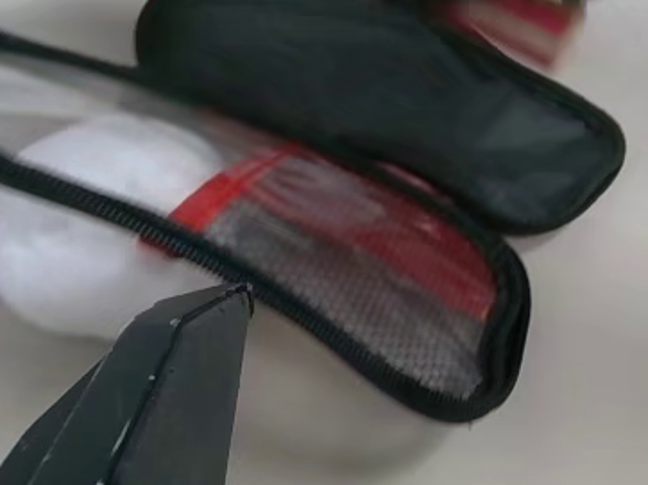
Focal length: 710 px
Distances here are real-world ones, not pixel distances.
distance from the spot at pixel 332,90 to the spot at pixel 366,122: 3 centimetres
the spot at pixel 419,178 camera range: 31 centimetres
the spot at pixel 129,272 distance from viewpoint: 22 centimetres
estimated 3D distance, the spot at pixel 272,222 to the spot at pixel 63,442: 17 centimetres
depth at the spot at pixel 301,188: 25 centimetres
